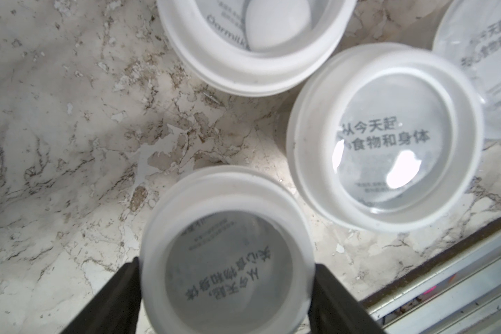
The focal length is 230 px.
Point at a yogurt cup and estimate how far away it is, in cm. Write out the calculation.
Pixel: (384, 140)
Opposite edges: (288, 123), (480, 151)
Size in pixels = √((480 - 288)² + (151 - 123)²) = 194 px
True size ≈ 6.8 cm
Depth = focal length × true size / size in pixels = 230 × 6.8 / 194 = 8.1 cm
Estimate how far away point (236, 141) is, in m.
0.16
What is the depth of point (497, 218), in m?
0.18
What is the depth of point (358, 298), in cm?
18.3
